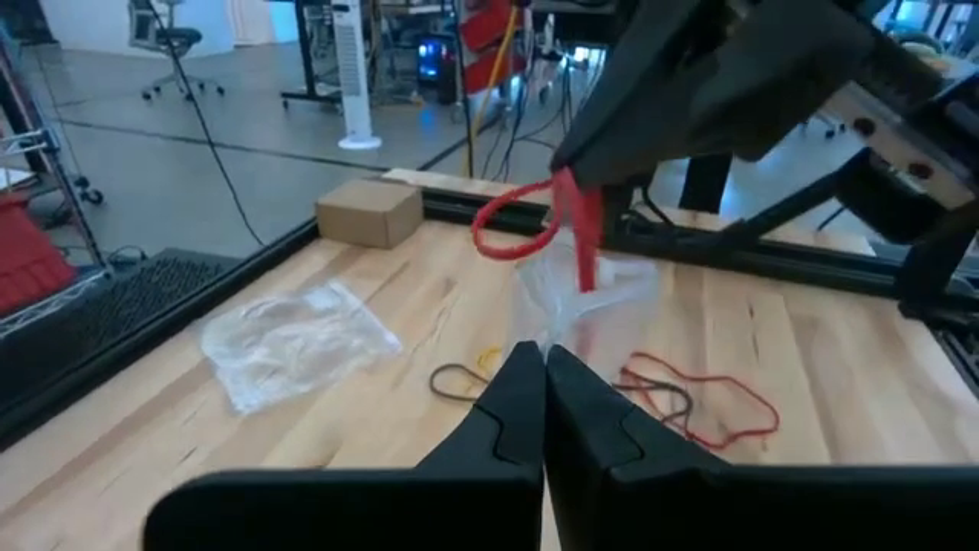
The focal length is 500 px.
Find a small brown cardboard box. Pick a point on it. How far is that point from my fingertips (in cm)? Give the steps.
Where the fingertips would meet: pixel (539, 367), depth ≈ 11.0 cm
Small brown cardboard box: pixel (369, 213), depth ≈ 63.1 cm
Forward = object depth - fingertip depth = 63.1 - 11.0 = 52.1 cm
Right of the fingertips ≈ -16.8 cm
Down from the fingertips ≈ -10.4 cm
Straight-line distance = √(forward² + right² + down²) = √(52.1² + (-16.8)² + (-10.4)²) = 55.7 cm
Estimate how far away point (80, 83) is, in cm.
431.0
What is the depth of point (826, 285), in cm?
59.2
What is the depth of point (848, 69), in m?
0.13
